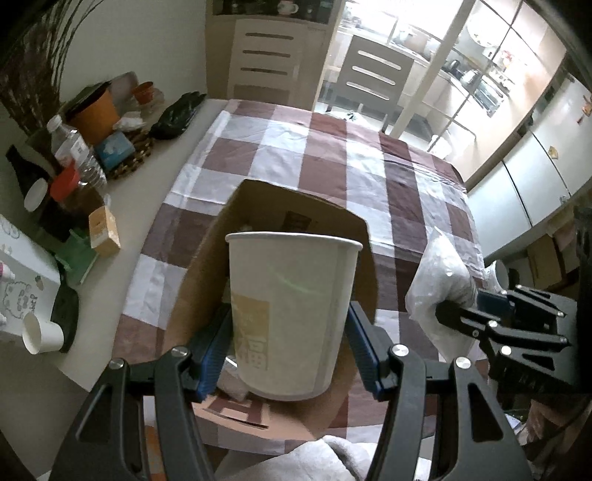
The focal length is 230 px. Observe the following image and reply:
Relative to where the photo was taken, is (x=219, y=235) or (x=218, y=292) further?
(x=218, y=292)

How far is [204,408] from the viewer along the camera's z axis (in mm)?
153

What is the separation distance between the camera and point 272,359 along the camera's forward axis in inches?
3.48

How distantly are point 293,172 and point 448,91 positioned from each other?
257.5 centimetres

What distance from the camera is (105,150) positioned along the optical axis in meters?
0.366

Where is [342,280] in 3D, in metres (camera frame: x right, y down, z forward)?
(0.022, 0.013, 0.094)

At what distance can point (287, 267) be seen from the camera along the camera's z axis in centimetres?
8.6

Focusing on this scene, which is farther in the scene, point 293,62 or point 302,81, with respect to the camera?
point 302,81

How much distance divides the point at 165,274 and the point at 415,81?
182.0 cm

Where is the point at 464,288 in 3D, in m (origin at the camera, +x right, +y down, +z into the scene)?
(0.123, 0.028, 0.126)

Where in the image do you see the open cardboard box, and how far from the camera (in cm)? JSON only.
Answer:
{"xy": [296, 211], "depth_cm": 25.8}

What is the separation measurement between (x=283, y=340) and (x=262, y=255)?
0.036 meters

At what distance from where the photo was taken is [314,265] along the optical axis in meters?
0.087

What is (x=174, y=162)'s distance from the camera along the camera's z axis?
0.425 meters

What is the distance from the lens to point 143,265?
326 millimetres

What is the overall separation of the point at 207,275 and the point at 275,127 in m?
0.441

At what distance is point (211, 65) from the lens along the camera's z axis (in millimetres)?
916

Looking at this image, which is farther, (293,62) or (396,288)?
(293,62)
